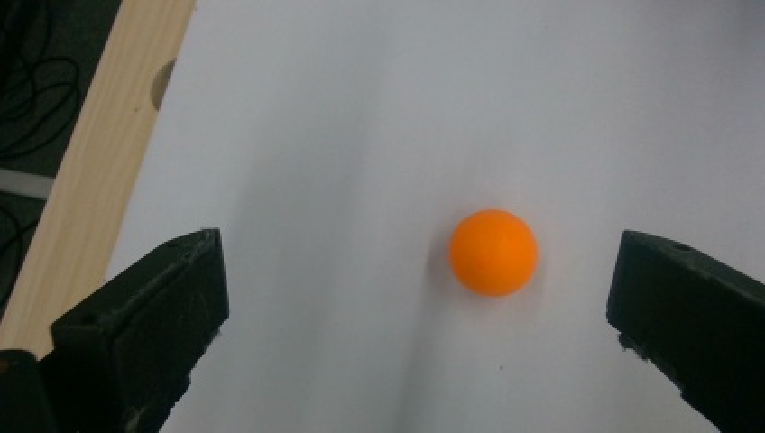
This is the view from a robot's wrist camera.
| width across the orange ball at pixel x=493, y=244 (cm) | 4 |
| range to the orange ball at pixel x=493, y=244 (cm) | 17 |
